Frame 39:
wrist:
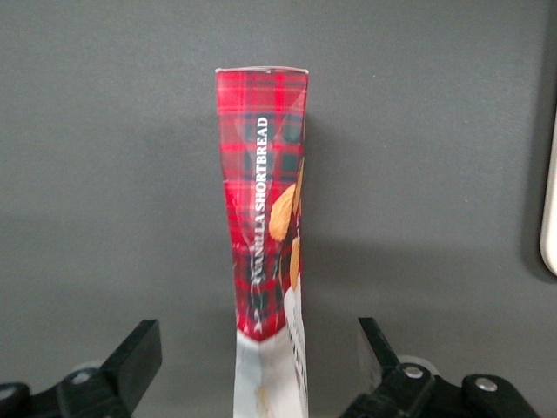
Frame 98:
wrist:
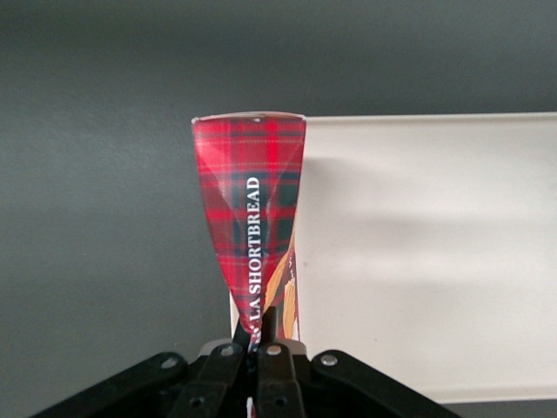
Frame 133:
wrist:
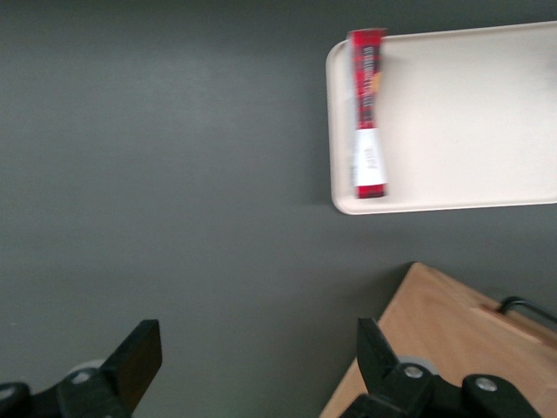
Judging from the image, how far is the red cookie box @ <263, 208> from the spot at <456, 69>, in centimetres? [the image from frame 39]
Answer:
19.7
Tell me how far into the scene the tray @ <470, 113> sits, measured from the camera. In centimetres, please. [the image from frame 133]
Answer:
51.3
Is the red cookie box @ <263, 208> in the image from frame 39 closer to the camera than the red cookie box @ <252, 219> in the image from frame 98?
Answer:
no
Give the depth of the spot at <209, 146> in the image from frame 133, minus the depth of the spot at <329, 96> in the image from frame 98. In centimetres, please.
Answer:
25.1
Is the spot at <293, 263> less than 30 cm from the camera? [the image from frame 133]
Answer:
no
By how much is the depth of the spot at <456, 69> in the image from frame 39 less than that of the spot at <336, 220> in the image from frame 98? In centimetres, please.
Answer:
6.3
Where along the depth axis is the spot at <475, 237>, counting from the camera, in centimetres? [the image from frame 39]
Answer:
26.0
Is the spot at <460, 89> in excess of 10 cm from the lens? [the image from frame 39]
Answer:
yes
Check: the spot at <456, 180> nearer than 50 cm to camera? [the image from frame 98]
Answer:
yes
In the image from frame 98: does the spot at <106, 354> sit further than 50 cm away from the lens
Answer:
no
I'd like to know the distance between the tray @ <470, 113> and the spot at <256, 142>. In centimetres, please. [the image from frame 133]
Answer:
33.3
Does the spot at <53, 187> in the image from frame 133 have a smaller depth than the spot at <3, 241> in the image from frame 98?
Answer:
no
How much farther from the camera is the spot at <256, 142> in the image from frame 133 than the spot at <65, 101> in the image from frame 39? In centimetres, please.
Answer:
30.0
